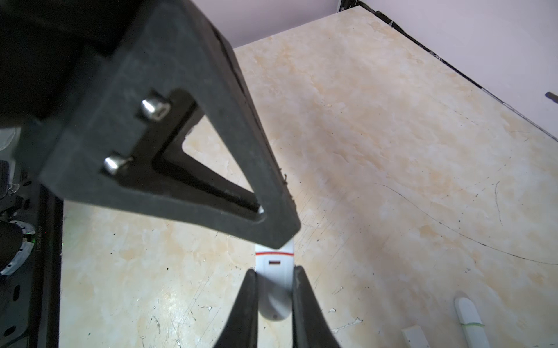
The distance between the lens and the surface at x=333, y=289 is 221 mm.
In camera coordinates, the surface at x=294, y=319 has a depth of 75 mm.
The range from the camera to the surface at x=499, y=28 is 334 mm.
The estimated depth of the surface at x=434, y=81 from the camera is 367 mm.
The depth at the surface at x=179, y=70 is 50 mm.
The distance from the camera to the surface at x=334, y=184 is 280 mm.
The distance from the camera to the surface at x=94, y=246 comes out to 252 mm.
